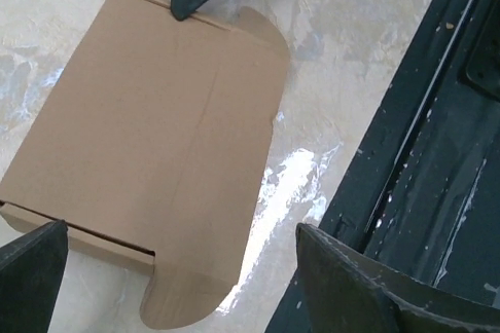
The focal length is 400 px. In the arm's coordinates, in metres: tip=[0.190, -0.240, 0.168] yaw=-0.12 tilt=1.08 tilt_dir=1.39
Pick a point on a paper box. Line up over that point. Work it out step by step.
Paper box: pixel (144, 150)
Spot straight below the gripper: (167, 241)
Error right in the picture ≈ -0.016 m
Error up in the picture ≈ 0.057 m
Picture right, in the arm's axes = (cos(yaw), sin(yaw)) = (cos(-0.12), sin(-0.12)) = (0.993, -0.120)
Picture up, in the arm's axes = (-sin(yaw), cos(yaw)) = (0.120, 0.993)
Move = error right × picture right + error up × picture up = -0.016 × (0.993, -0.120) + 0.057 × (0.120, 0.993) = (-0.009, 0.059) m
New position = tip + move = (0.190, -0.240) + (-0.009, 0.059) = (0.181, -0.181) m
Distance to move = √((-0.009)² + 0.059²) = 0.060 m
Lined up before the move (within 0.02 m)? 0.060 ≥ 0.02, so no
